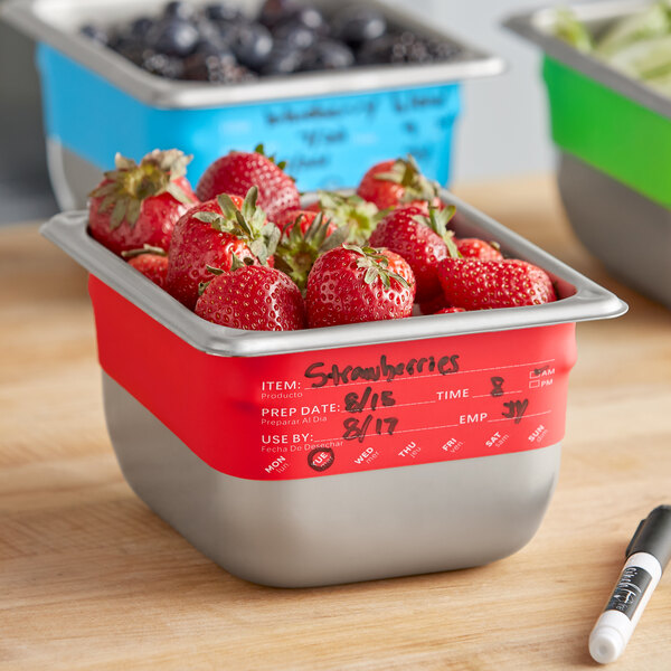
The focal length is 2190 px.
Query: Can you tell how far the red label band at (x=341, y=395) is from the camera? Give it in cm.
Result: 80.1 centimetres
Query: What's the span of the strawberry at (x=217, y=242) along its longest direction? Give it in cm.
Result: 4.6 centimetres
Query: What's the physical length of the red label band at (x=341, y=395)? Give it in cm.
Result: 17.1 centimetres
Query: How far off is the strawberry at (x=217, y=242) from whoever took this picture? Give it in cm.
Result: 84.1 centimetres
